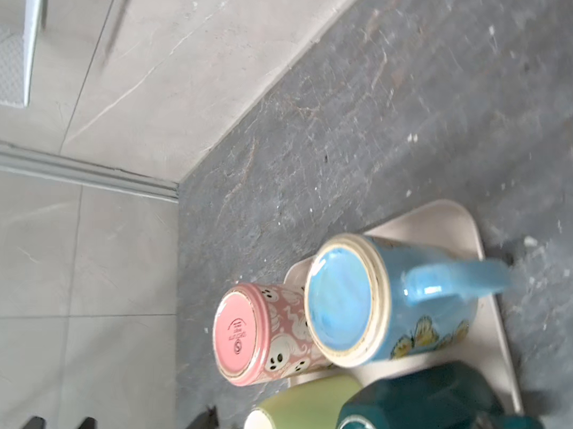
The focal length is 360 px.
how about the blue mug at (382,304), is it farther than 10 cm from the camera
Yep
What's the distance between the pink mug at (254,338) and the blue mug at (382,304)? Answer in centimeters.
Approximately 14.2 cm
The point at (209,99) further away than the pink mug at (254,338)?
Yep
Camera-to-point at (126,302) range? Answer in centimeters.
Approximately 83.4 cm
Does the point at (558,380) lie farther from the camera than the point at (151,212)?
Nope
Does the point at (106,233) or the point at (67,73) sit farther from the camera?
The point at (106,233)
